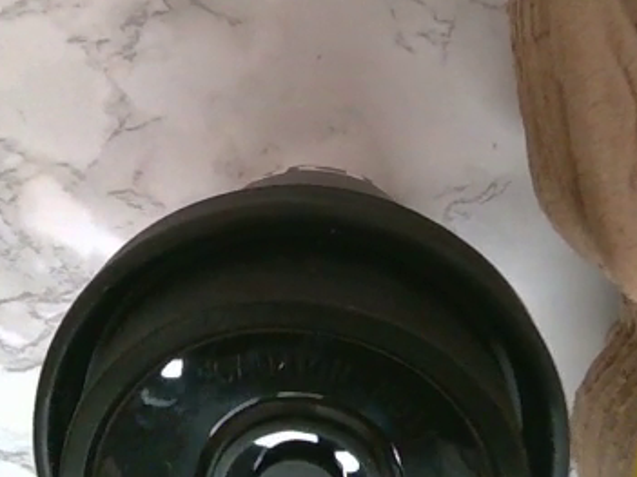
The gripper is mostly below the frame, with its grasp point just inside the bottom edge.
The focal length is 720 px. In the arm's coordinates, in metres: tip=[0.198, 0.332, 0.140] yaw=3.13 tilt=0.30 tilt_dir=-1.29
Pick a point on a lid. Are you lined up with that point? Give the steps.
Lid: at (298, 361)
Where the gripper would land: (286, 437)
Error right in the image ≈ 0.001 m
Error up in the image ≈ 0.011 m
Image right, in the arm's axes = (cos(yaw), sin(yaw)) = (cos(3.13), sin(3.13)) = (-1.000, 0.012)
Image up, in the arm's axes = (-sin(yaw), cos(yaw)) = (-0.012, -1.000)
Move = error right · image right + error up · image up = 0.001 · (-1.000, 0.012) + 0.011 · (-0.012, -1.000) = (-0.001, -0.011) m
Goal = tip + move = (0.198, 0.332) + (-0.001, -0.011) = (0.197, 0.321) m
Length of the move = √((-0.001)² + (-0.011)²) = 0.011 m
Lined up (within 0.02 m)? 0.011 < 0.02, so yes
